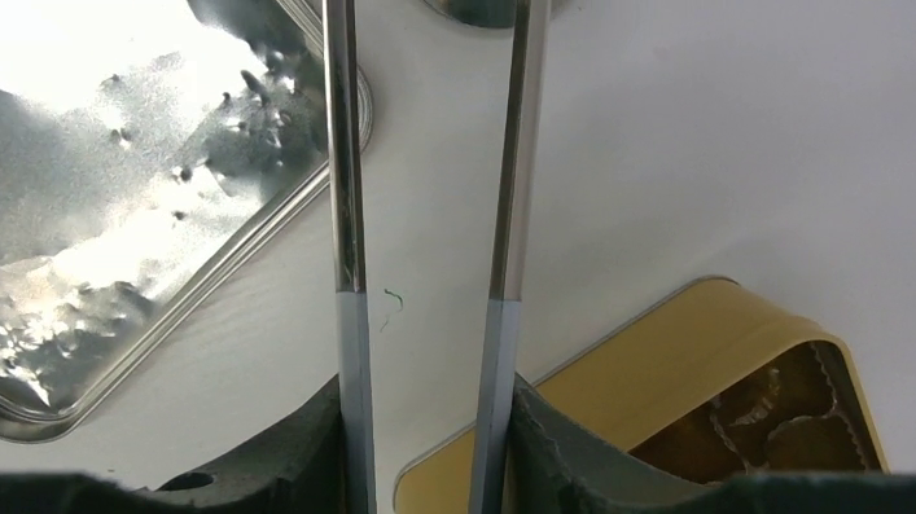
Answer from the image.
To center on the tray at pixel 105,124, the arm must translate left.
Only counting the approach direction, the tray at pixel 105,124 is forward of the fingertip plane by 3.0 inches.
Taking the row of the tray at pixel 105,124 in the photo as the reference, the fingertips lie below it.
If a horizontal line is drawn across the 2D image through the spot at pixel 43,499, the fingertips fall above it.
